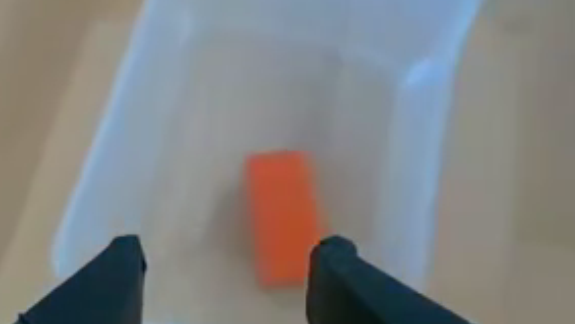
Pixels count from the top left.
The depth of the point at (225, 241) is 325 mm.
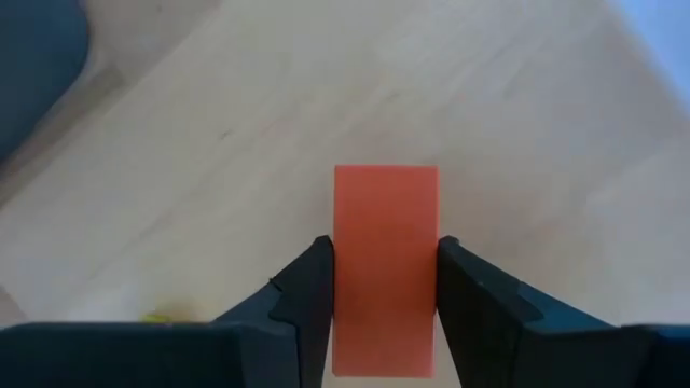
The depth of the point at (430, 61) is 127 mm.
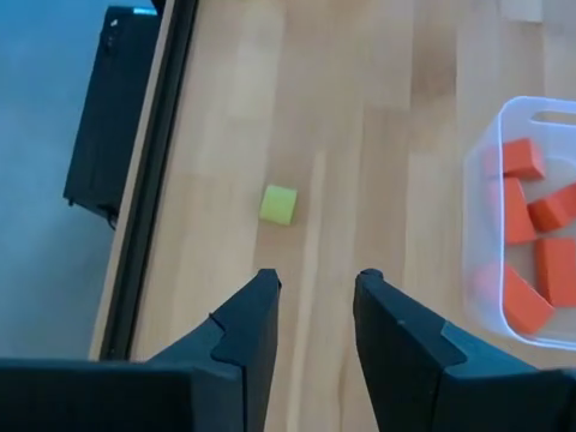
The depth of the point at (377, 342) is 83 mm.
